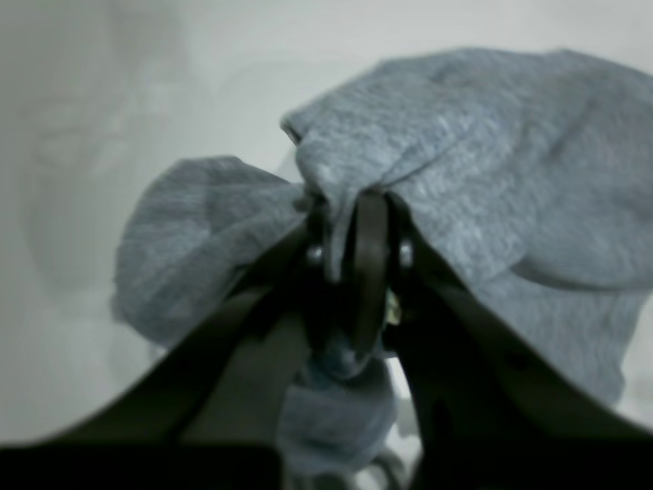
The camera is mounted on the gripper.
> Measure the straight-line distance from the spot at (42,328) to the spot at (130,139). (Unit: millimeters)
Around 123mm, point to point.
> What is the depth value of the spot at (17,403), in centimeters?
Depth: 22.0cm.
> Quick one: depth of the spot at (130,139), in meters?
It's roughly 0.237m from the lens.
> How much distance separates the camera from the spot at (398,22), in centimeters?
Close to 24.9cm.
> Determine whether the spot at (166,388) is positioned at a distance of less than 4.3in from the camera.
Yes.
